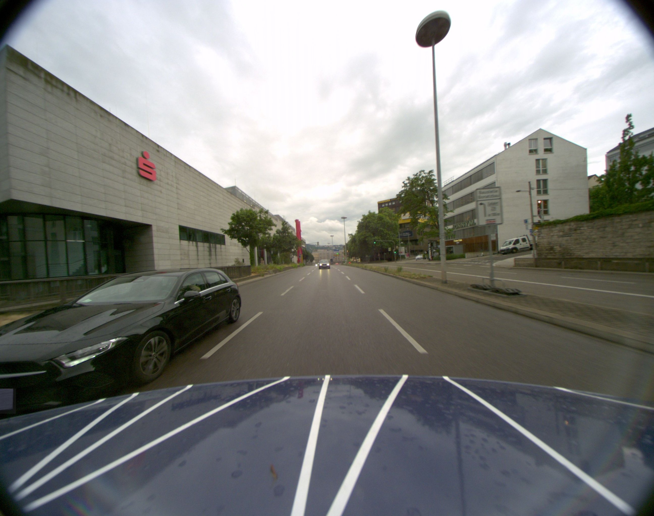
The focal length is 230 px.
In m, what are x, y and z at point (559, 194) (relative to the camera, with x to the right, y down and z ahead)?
(37.25, -10.64, 36.94)

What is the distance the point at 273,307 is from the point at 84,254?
58.8 feet

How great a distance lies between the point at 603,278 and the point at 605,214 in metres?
10.3

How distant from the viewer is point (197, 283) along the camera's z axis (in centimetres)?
457

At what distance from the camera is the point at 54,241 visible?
15095mm

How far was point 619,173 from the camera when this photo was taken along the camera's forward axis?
1976cm

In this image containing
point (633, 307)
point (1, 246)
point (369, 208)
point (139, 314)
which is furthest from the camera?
point (369, 208)

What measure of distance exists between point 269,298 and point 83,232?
1709 centimetres

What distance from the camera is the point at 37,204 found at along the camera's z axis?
11880mm

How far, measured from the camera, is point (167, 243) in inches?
839

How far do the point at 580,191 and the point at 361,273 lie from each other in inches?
1713

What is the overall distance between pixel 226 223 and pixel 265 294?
89.3 ft

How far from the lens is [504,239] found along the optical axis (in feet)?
122

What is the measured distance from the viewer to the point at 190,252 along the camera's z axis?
2474 centimetres

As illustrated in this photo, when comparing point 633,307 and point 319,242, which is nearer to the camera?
point 633,307

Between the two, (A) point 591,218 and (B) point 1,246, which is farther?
(A) point 591,218

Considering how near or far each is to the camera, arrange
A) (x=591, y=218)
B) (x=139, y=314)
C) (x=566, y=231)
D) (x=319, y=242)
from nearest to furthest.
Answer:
(x=139, y=314) → (x=591, y=218) → (x=566, y=231) → (x=319, y=242)

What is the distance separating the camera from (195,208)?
26118 millimetres

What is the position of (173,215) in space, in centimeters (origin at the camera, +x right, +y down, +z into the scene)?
(-1506, -438, 2232)

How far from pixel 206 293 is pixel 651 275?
19.8 meters

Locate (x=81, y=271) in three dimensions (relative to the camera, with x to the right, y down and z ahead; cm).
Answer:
(-1728, 75, 1609)

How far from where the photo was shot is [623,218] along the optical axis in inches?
632

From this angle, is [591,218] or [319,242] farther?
[319,242]
